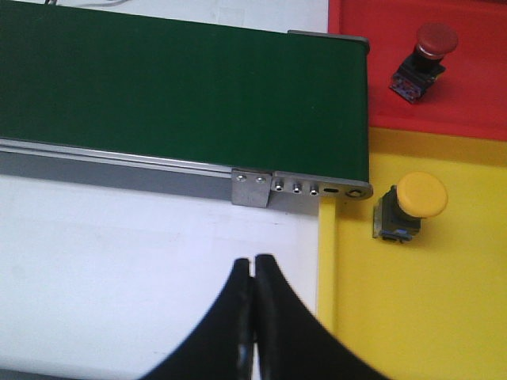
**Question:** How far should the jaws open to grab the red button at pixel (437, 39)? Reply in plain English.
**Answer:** The estimated width of the red button at pixel (437, 39) is 3.6 centimeters.

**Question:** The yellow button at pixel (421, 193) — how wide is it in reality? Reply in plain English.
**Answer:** To grasp the yellow button at pixel (421, 193), the gripper must open about 3.7 centimeters.

